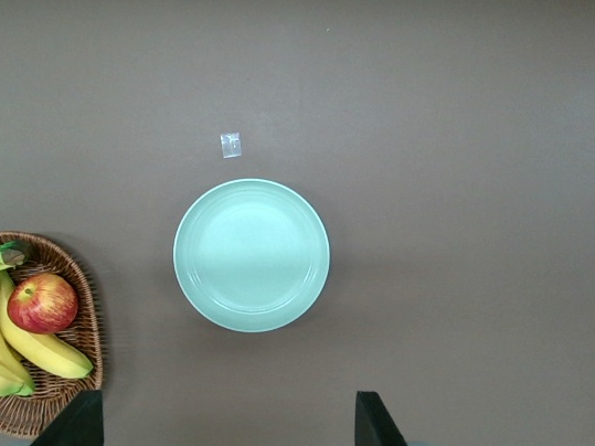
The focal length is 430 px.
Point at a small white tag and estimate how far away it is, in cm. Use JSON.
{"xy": [230, 145], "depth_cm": 54.9}
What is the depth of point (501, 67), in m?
0.530
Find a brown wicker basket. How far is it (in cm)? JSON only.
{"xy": [39, 410], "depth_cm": 58.4}
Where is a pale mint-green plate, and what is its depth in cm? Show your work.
Position in the image: (252, 255)
Edges: (173, 256), (329, 256)
Apparent size = 329 - 173 = 156 px
Actual size: about 19.8 cm
Depth = focal length * actual size / apparent size = 430 * 19.8 / 156 = 54.6 cm
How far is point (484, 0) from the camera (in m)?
0.520
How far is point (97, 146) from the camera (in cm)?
55.2
